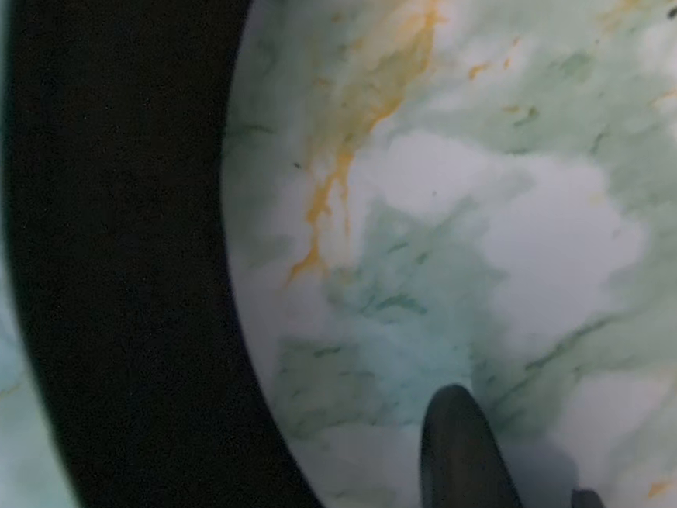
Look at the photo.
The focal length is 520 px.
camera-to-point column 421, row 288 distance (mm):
93
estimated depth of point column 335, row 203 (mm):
95
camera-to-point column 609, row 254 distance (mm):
75
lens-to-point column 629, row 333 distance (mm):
77
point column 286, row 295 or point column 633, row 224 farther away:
point column 286, row 295
